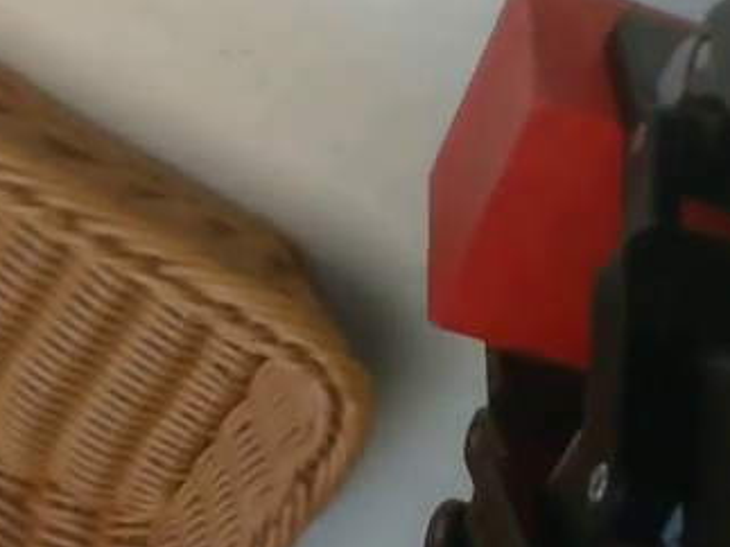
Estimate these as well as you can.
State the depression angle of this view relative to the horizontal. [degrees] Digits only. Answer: 53
